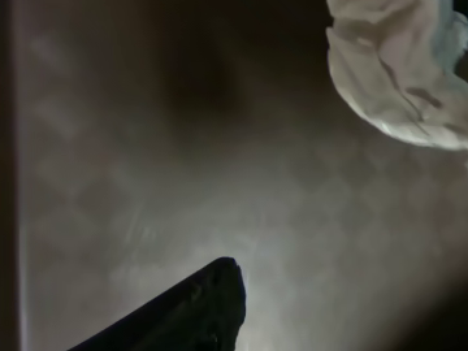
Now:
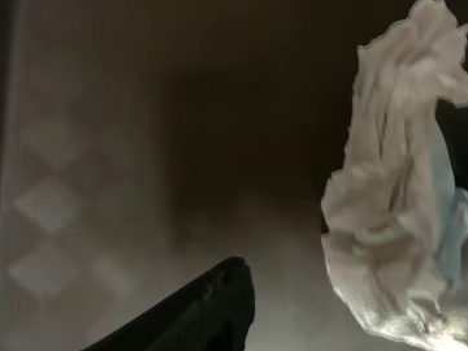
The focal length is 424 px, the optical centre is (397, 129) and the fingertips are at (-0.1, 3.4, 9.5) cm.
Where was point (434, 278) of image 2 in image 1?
[431, 61]
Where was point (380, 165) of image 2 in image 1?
out of view
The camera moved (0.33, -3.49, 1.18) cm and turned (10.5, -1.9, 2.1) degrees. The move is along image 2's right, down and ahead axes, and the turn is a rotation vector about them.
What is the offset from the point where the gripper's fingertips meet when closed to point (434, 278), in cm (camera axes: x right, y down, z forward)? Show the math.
Match in image 1: (431, 61)
Lens distortion: small
Without the rotation = (431, 61) rotated by (-10.5, 1.9, -2.1) degrees = (444, 138)
Parallax in y = 138 - 278 = -140 px
Pixels from centre = 138 - 129 = 9 px
Depth = (focal length · move down - pixels from centre · move ahead) / parallax = (424 · (-3.49) - 9 · 1.18) / (-140) = (-1479.76 - 10.62) / (-140) = -1490.38 / (-140) = 10.6 cm
Right of the camera = (x - centre x) · depth / focal length = (434 - 397) · 10.6 / 424 = 0.9 cm
Down from the camera = (y - centre y) · depth / focal length = (278 - 129) · 10.6 / 424 = 3.7 cm
Offset = (right, down, depth) - fingertips = (0.9, 3.7, 10.6) - (-0.1, 3.4, 9.5) = (1.0, 0.3, 1.1) cm
Between the fingers? maybe
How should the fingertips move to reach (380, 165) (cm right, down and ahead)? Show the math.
Match in image 1: out of view, so can't triangulate
Estimated depth ≈ 10.2 cm
Right of the camera = (x - centre x) · depth / focal length = (380 - 397) · 10.2 / 424 = -0.4 cm
Down from the camera = (y - centre y) · depth / focal length = (165 - 129) · 10.2 / 424 = 0.9 cm
Offset = (right, down, depth) - fingertips = (-0.4, 0.9, 10.2) - (-0.1, 3.4, 9.5) = (-0.3, -2.5, 0.7) cm
Between the fingers? no
